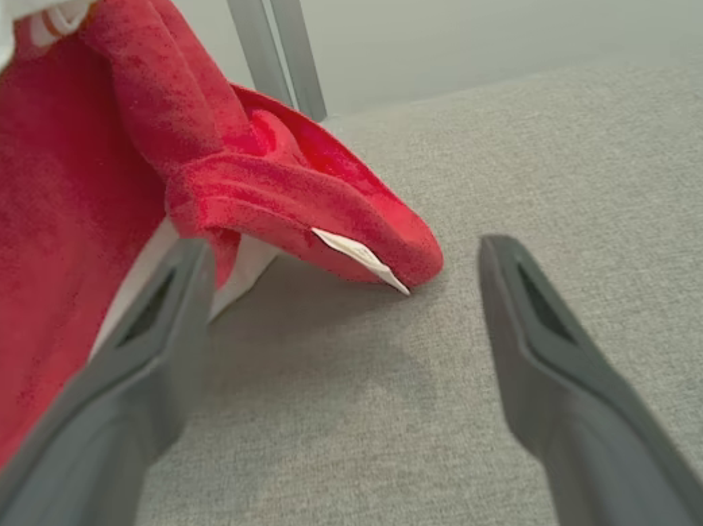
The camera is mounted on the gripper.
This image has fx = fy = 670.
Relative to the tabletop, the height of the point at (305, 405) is 0 centimetres.
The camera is 20 centimetres above the tabletop.
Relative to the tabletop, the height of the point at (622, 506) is 13 centimetres.
